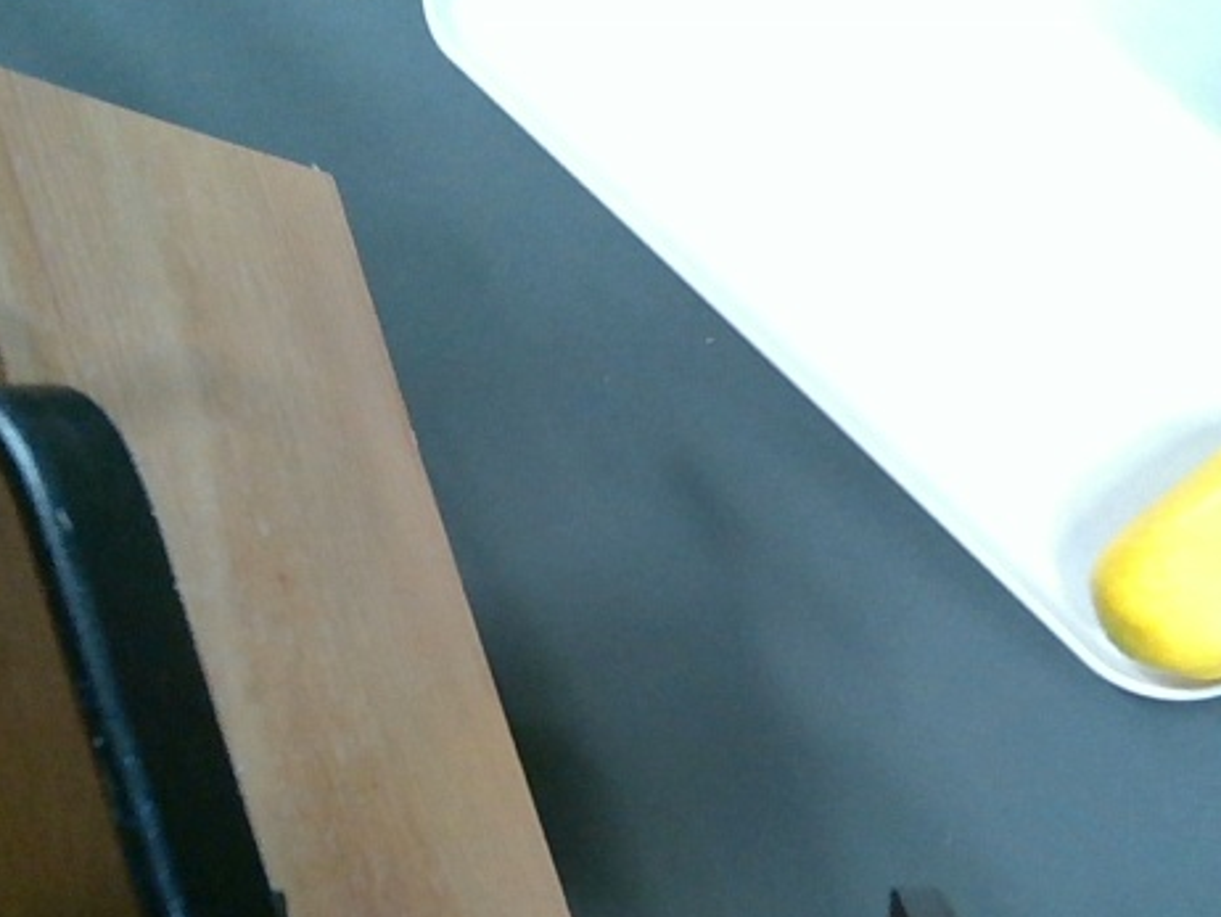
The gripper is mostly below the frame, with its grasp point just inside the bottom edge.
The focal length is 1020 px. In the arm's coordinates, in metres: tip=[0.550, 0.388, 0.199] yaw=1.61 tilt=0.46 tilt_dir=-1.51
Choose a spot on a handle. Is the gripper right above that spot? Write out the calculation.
Handle: at (120, 691)
Where the gripper would land: (907, 629)
Offset right in the image ≈ -0.023 m
Offset up in the image ≈ 0.046 m, ignoring height (the point only appears below the landing spot because of the viewpoint)
Image right, in the arm's axes = (cos(yaw), sin(yaw)) = (cos(1.61), sin(1.61)) = (-0.039, 0.999)
Image up, in the arm's axes = (-sin(yaw), cos(yaw)) = (-0.999, -0.039)
Move = offset right × image right + offset up × image up = -0.023 × (-0.039, 0.999) + 0.046 × (-0.999, -0.039) = (-0.045, -0.025) m
New position = tip + move = (0.550, 0.388) + (-0.045, -0.025) = (0.505, 0.363) m
Length of the move = √((-0.045)² + (-0.025)²) = 0.051 m
Lined up (within 0.02 m)? 0.051 ≥ 0.02, so no
